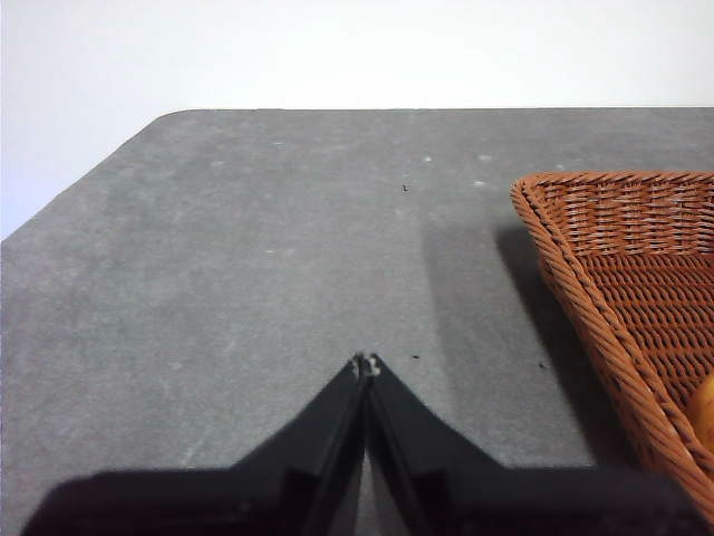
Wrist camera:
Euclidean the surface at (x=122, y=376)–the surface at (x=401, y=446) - 25.2 centimetres
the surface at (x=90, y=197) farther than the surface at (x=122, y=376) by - 19.7 centimetres
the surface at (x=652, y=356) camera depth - 28.7 centimetres
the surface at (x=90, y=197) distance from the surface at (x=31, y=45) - 33.8 centimetres
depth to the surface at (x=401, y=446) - 8.4 centimetres
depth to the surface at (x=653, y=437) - 18.8 centimetres
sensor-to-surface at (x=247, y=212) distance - 45.9 centimetres
